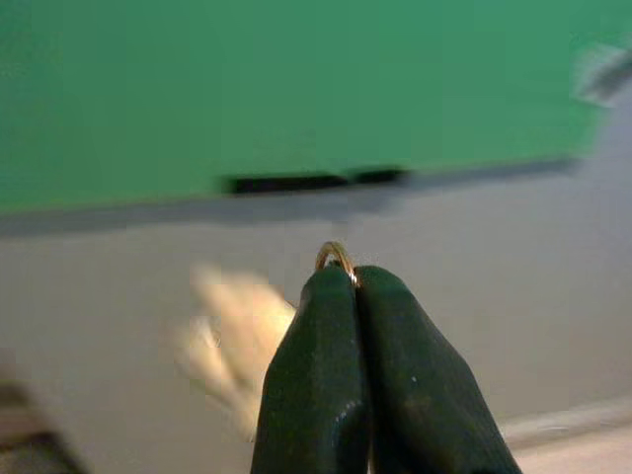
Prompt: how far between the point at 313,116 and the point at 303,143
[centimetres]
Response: 2.6 centimetres

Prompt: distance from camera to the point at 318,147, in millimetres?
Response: 356 millimetres

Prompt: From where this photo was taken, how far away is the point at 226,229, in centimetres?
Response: 39.5 centimetres

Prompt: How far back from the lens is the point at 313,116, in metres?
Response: 0.340 metres

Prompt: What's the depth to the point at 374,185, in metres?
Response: 0.385 metres

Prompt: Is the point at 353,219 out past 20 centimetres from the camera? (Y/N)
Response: Y

